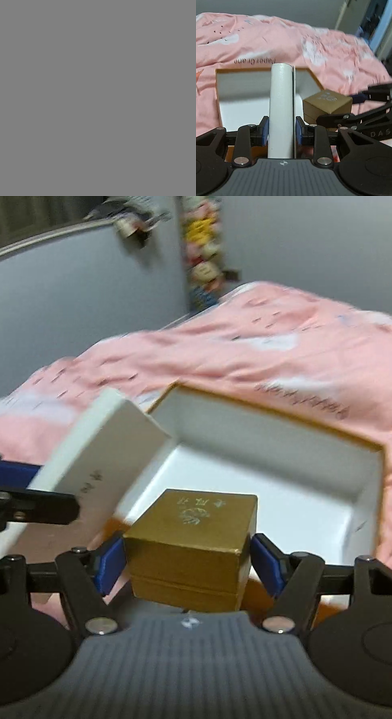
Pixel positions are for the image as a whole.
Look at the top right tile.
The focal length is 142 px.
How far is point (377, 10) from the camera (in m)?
3.37
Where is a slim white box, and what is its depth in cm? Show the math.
Pixel: (282, 109)
Edge pixels: (269, 110), (295, 111)
Size in pixels = √((295 − 269)² + (111 − 110)²) = 26 px
Real size ≈ 2.8 cm
Depth = focal length × real size ÷ size in pixels = 142 × 2.8 ÷ 26 = 15.3 cm
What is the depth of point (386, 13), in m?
2.48
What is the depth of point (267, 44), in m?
0.61
